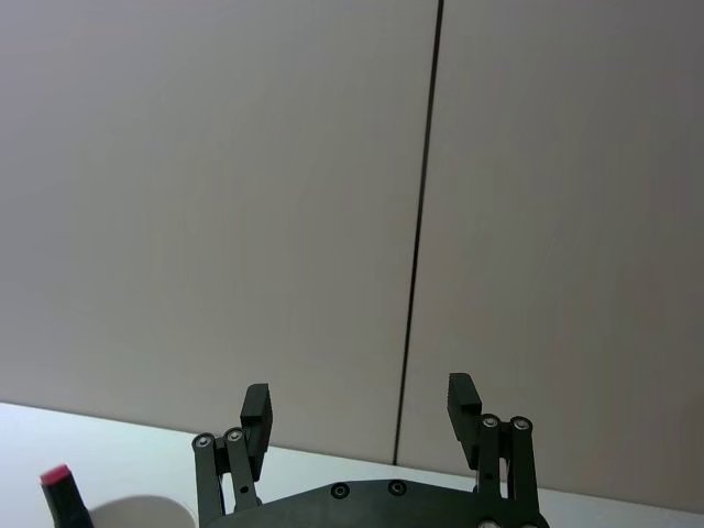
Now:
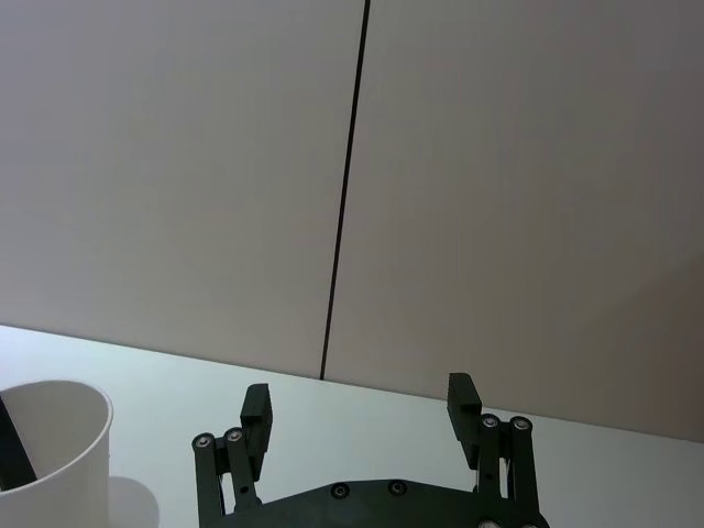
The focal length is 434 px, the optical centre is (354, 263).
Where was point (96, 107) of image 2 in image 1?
[188, 221]
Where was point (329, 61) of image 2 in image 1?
[413, 163]
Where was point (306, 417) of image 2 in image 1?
hidden
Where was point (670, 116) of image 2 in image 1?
out of view
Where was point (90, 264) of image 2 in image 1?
[177, 369]
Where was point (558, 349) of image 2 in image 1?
[687, 451]
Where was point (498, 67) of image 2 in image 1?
[591, 156]
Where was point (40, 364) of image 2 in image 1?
[128, 475]
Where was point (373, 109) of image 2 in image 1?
[460, 206]
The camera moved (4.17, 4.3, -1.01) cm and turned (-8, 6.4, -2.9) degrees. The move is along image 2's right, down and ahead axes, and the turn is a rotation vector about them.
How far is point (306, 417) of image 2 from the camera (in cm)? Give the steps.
Match in image 1: hidden, so can't triangulate
Depth by eye ≈ 50.6 cm
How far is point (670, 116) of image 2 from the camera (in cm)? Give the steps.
Match in image 1: out of view, so can't triangulate
Depth by eye ≈ 41.4 cm
